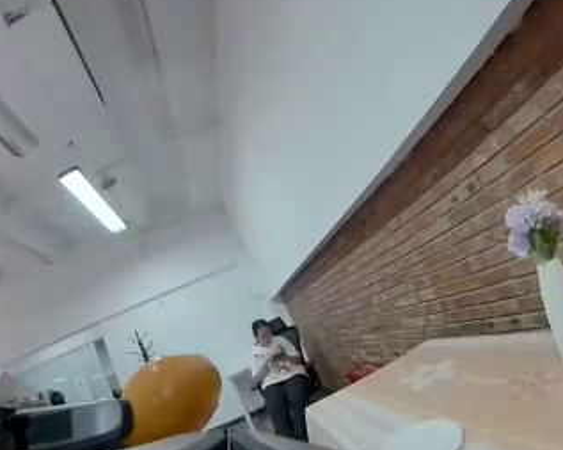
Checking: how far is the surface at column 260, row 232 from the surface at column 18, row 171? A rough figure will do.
9 ft

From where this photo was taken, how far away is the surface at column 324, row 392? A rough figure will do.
9 ft

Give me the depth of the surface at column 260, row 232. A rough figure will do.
10 ft

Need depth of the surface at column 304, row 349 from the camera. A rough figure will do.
11 ft

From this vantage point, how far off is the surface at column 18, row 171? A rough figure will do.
7 ft

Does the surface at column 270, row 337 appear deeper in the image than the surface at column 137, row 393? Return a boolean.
true

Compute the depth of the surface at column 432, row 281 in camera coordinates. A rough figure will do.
4 ft

